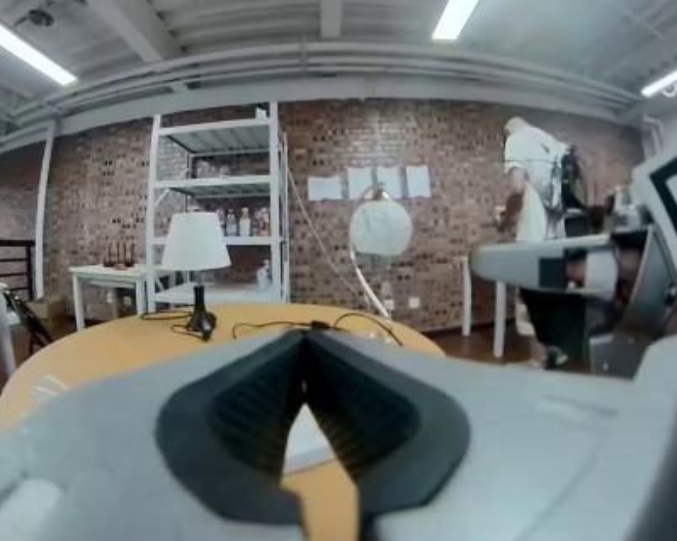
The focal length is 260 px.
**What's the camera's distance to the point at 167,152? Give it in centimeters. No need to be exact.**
Somewhere near 181 centimeters.

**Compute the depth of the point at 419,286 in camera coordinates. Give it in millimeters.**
That's 2247 millimeters.

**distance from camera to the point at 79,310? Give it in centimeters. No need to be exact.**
I'd estimate 144 centimeters.

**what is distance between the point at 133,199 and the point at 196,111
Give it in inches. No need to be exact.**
Somewhere around 41 inches.

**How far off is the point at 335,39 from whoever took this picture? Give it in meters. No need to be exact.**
Maybe 1.48 meters.

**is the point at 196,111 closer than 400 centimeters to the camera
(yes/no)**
Yes.

